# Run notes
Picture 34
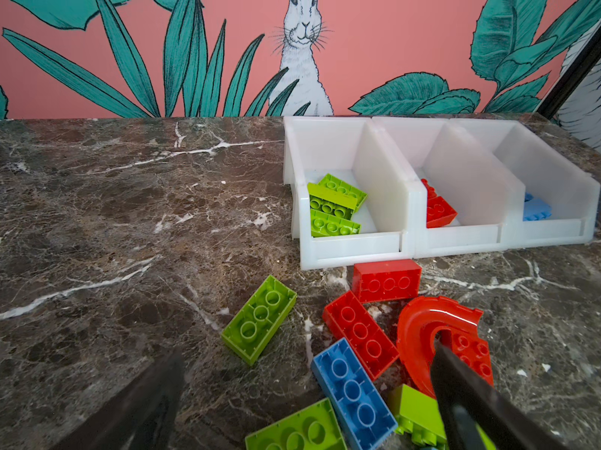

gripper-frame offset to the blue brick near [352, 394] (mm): 38 to the right, then 110 down, then 53 forward
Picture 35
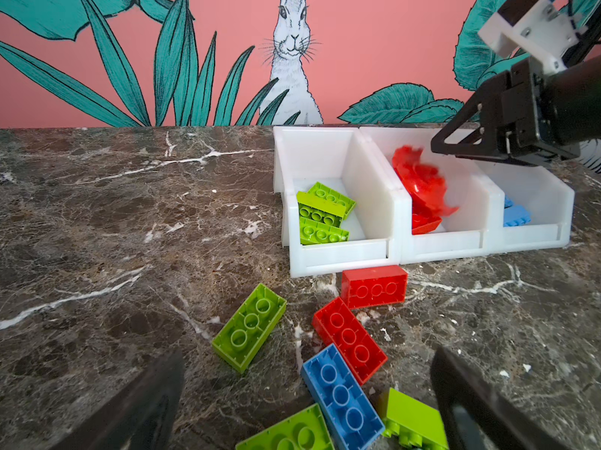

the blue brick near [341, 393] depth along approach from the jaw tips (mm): 57
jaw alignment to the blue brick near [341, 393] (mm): 30 to the right, then 116 down
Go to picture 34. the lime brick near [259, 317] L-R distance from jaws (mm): 38 to the left
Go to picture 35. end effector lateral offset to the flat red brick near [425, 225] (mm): 155 to the right
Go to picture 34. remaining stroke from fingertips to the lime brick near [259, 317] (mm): 104
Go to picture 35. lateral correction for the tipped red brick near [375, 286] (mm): 73 to the right
